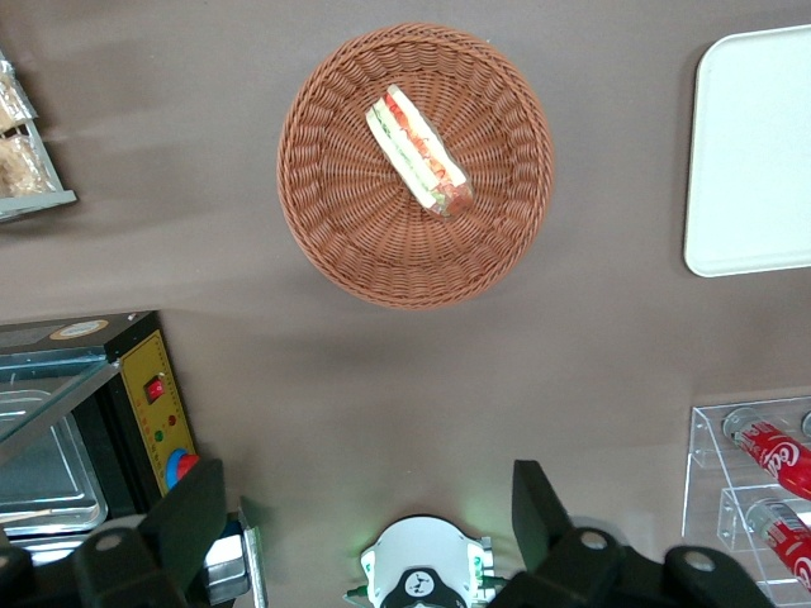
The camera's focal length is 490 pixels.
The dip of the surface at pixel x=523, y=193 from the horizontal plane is 59°.
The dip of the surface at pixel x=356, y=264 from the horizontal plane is 54°.
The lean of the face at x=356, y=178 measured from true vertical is 86°.
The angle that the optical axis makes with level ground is 71°.
